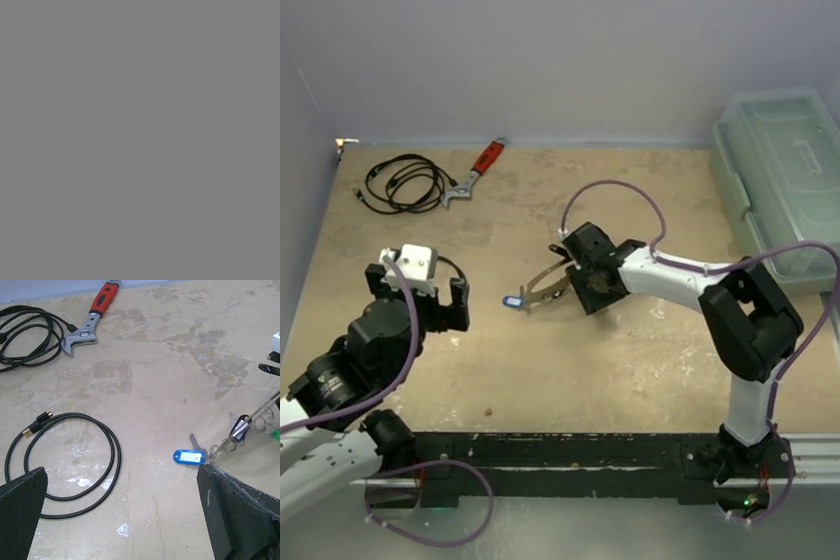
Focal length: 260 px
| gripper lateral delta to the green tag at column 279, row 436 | right by 0.231 m |
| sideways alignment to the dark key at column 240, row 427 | right by 0.160 m |
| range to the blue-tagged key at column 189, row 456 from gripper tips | 0.249 m |
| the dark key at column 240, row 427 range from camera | 0.386 m |
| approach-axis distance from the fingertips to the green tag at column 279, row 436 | 0.179 m |
